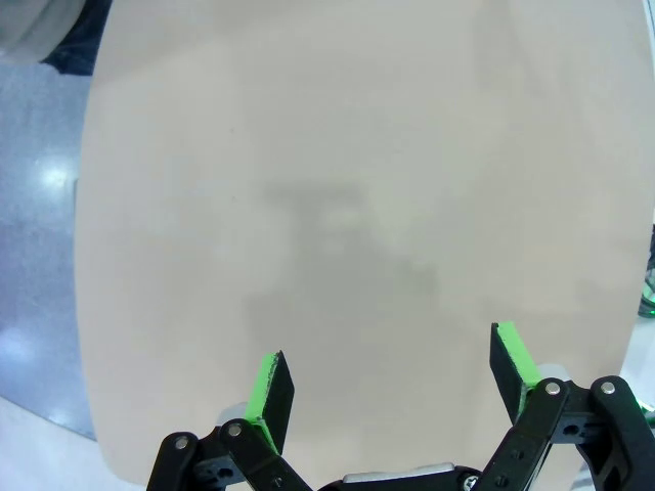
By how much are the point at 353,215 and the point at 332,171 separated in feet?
0.132

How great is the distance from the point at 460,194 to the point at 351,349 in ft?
0.536

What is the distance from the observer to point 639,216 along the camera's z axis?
294 millimetres

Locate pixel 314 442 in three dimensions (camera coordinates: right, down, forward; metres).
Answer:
(-0.014, 0.189, 0.335)

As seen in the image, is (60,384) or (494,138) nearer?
(494,138)

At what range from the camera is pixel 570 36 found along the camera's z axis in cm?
27.1

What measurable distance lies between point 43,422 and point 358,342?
2067 millimetres

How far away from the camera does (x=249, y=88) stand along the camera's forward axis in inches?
11.42

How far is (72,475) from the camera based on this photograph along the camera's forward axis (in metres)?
1.438

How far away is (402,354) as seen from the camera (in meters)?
0.320

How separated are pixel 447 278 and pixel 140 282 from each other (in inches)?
10.95

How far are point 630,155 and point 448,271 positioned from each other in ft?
0.796

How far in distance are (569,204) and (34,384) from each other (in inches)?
85.68

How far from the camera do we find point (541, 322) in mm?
313

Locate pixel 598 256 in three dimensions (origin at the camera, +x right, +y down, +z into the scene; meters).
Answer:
(0.268, 0.005, 0.302)

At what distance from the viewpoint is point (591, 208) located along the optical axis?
0.296m

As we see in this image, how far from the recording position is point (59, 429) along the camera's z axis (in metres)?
1.399

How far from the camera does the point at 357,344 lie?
31.9 cm

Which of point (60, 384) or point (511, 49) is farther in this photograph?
point (60, 384)

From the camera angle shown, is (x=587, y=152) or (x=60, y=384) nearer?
(x=587, y=152)

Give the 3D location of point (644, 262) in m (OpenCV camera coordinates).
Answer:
(0.344, 0.012, 0.301)
